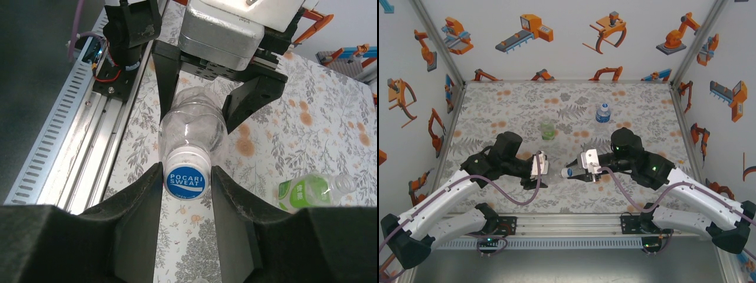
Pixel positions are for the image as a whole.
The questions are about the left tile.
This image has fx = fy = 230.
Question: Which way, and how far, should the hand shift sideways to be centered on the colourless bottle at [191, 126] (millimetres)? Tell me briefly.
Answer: About 3 mm to the right, I think.

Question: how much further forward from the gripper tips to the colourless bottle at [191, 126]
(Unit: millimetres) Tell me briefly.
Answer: I'd say 41 mm.

